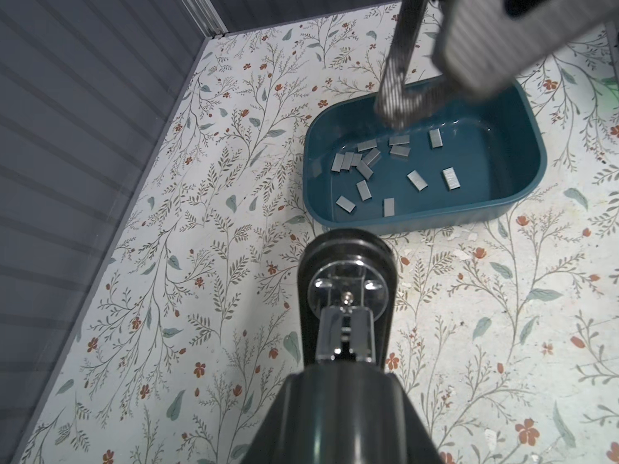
the depth at the teal tray at 415,222? Measure in inches.
Answer: 11.3
Quick one: depth of the black stapler at 345,325? Measure in inches.
Answer: 3.1
Tell me by how much the spot at pixel 160,311 is farther from the camera than the spot at pixel 482,44. Measure in inches.
Answer: 14.4
In this photo, does the spot at pixel 154,195 lie less than 33 inches from the point the shot was taken from?
Answer: yes
Which one is more in the foreground, the spot at pixel 319,284 or the spot at pixel 598,123?
Answer: spot at pixel 319,284
Let me know how far beyond the spot at pixel 393,247 the spot at pixel 118,278 sits along the viewing direction. Measure in inches.
Answer: 5.9
Distance between the black stapler at 345,325 and the teal tray at 415,222 please
Measure in inches.
Answer: 9.3
